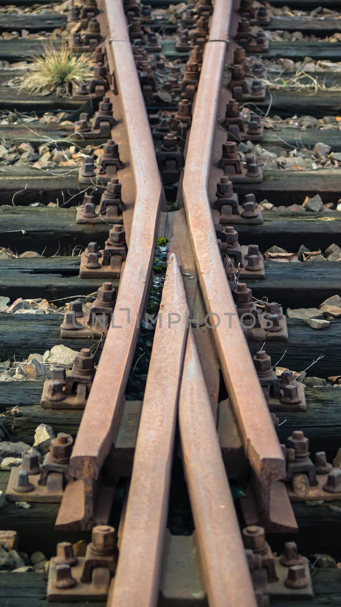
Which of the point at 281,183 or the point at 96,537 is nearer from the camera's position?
the point at 96,537

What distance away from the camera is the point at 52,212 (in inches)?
160

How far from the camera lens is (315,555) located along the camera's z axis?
7.84 feet

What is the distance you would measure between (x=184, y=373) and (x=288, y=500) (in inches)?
18.9

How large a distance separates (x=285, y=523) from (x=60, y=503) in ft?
2.14

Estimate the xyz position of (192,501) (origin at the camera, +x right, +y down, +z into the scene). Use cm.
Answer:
(6, 49, 203)

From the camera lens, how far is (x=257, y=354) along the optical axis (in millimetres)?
2776

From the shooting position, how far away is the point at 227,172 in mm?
4267

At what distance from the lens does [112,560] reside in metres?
2.07

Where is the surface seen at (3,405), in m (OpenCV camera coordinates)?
(-0.58, 0.36, 2.85)

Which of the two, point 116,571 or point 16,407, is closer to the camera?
point 116,571

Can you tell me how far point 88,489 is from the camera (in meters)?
2.17

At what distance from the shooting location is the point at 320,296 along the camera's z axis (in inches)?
137

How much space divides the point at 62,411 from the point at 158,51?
4.04 metres

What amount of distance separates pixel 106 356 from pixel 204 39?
13.1ft

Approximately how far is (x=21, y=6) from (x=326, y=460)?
583 cm

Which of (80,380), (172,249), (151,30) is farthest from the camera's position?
(151,30)

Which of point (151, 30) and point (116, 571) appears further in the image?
point (151, 30)

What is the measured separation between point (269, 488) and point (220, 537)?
0.32m

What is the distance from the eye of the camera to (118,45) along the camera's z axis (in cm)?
528

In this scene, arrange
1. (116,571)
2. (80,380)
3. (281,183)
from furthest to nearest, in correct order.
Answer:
(281,183) → (80,380) → (116,571)

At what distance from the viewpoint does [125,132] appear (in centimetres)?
447

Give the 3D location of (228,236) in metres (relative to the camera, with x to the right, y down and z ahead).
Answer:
(0.25, -0.29, 3.52)
